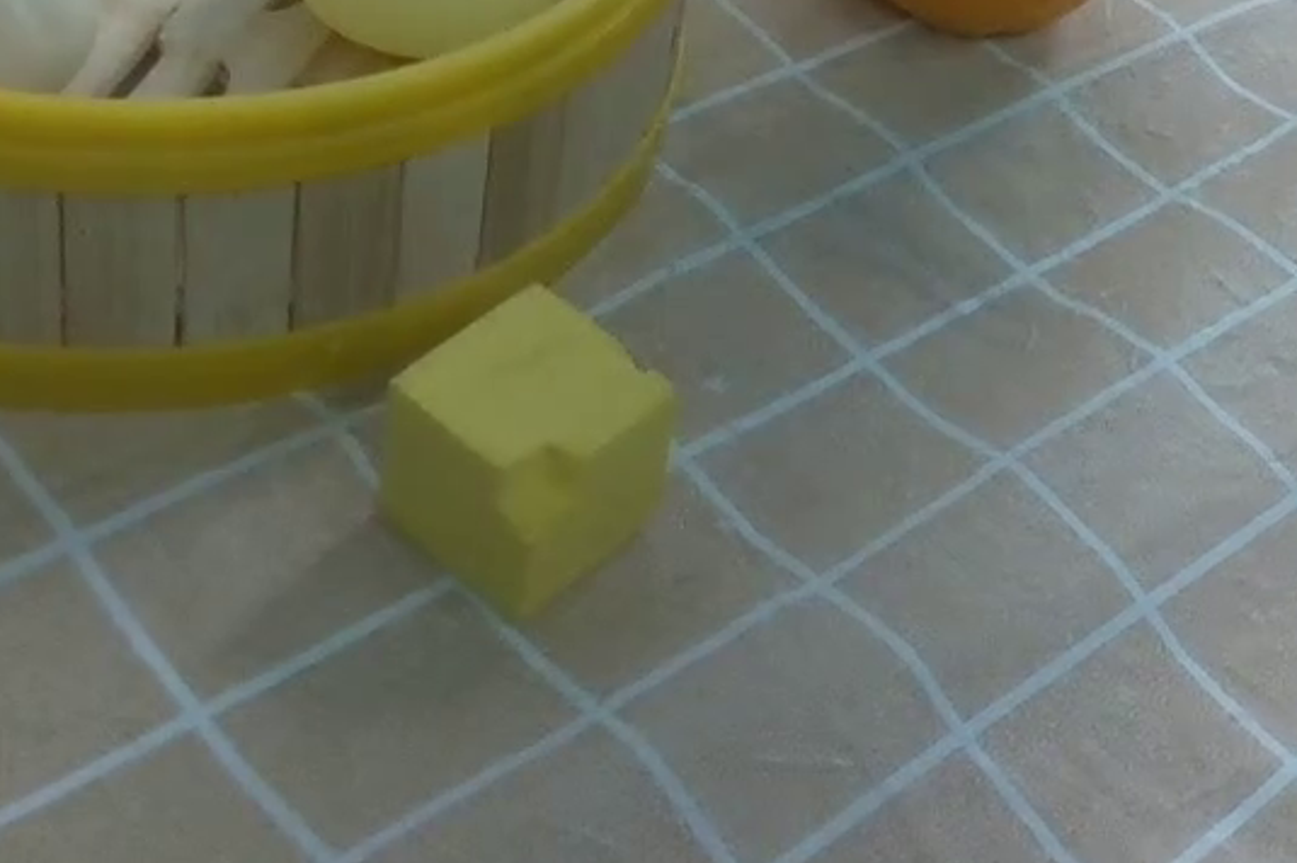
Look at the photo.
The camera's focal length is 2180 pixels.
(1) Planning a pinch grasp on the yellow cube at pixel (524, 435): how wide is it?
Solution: 5 centimeters
